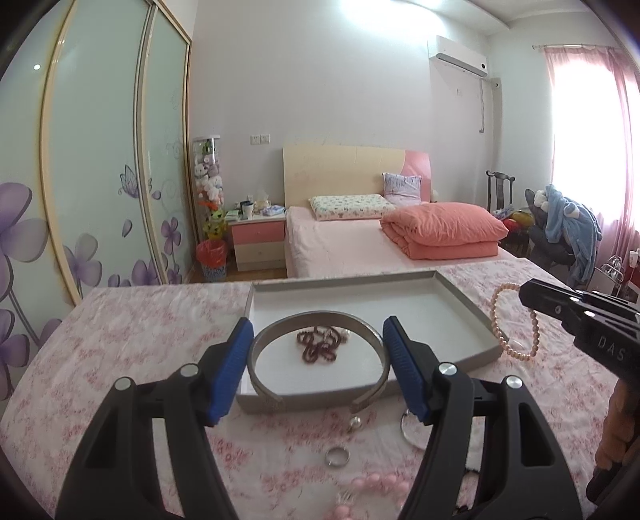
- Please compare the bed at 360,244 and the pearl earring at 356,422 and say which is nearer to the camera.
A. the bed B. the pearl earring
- B
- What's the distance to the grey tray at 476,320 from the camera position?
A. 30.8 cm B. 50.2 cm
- A
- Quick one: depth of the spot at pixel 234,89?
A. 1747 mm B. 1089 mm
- A
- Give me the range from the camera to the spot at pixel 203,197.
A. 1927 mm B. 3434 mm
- A
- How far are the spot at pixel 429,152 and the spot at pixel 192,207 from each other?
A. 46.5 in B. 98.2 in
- B
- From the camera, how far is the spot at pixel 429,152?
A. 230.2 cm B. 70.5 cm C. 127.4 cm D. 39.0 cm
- A
